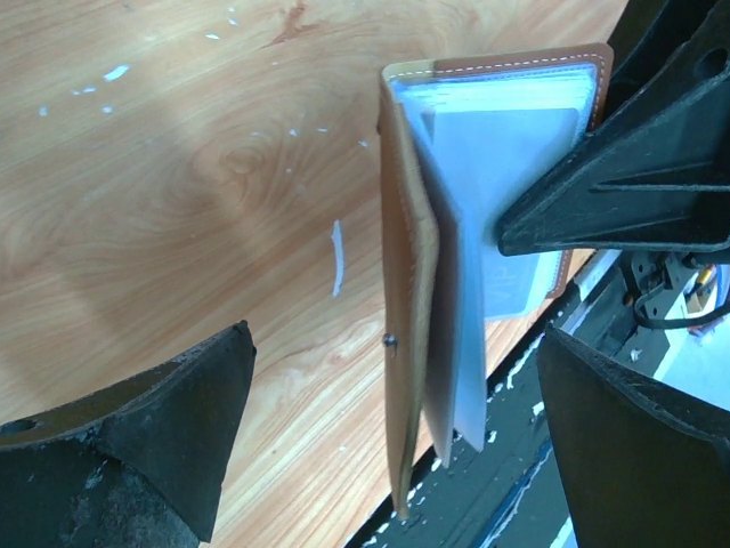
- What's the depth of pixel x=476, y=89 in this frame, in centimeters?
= 13.9
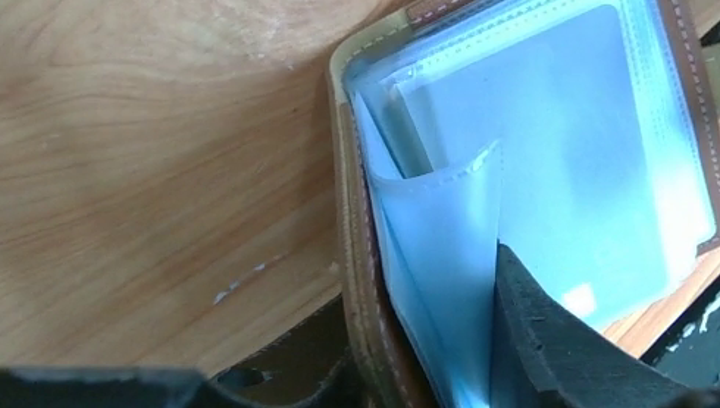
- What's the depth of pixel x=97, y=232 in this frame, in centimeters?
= 12.3
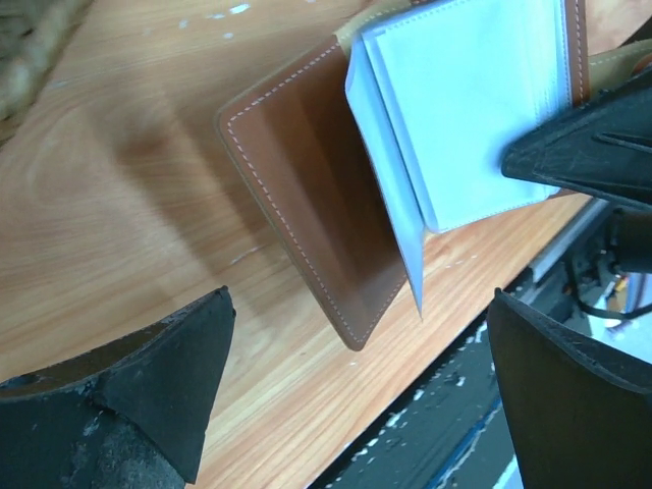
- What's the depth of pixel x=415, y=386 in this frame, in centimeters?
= 26.1
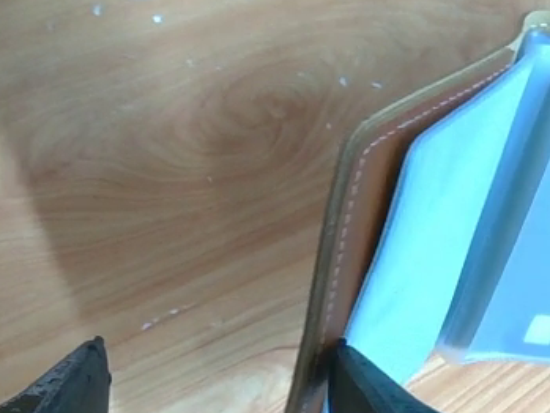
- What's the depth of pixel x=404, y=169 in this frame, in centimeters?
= 13.8
